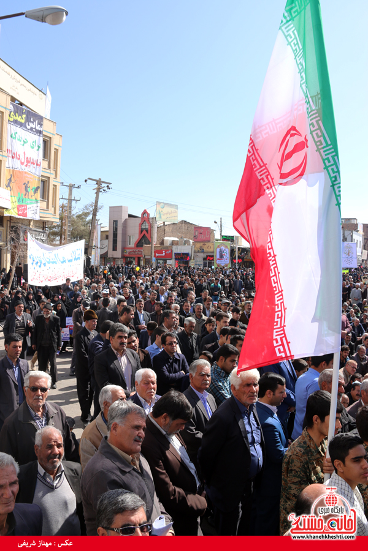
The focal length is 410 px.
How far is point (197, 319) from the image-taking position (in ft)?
31.3

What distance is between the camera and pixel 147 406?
13.9ft

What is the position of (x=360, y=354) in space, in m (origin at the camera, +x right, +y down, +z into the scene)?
(3.46, 1.55, 8.00)

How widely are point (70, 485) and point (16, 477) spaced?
72 cm

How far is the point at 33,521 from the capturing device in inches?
99.2

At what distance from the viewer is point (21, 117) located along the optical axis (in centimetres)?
2741

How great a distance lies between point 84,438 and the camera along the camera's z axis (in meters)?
3.51

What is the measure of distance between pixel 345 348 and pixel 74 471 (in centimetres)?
601

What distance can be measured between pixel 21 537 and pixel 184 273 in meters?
26.5

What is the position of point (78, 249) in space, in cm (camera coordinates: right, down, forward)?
(-361, -89, 1391)

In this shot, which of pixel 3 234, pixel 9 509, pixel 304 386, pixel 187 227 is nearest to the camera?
pixel 9 509

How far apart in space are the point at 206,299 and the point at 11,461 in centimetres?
863

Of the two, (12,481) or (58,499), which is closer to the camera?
(12,481)

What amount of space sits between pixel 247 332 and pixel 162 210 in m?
72.7

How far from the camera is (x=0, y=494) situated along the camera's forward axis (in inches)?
92.0

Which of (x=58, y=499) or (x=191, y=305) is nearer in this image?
(x=58, y=499)

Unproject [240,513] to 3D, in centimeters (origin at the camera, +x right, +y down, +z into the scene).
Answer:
(49, 209, 357)

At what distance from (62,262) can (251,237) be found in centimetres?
1096

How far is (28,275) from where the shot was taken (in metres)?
12.1

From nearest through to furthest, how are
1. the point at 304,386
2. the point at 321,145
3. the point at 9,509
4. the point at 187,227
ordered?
the point at 9,509
the point at 321,145
the point at 304,386
the point at 187,227

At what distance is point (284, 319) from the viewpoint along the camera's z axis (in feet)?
9.14

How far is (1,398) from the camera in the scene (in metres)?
4.88

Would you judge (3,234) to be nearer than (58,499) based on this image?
No
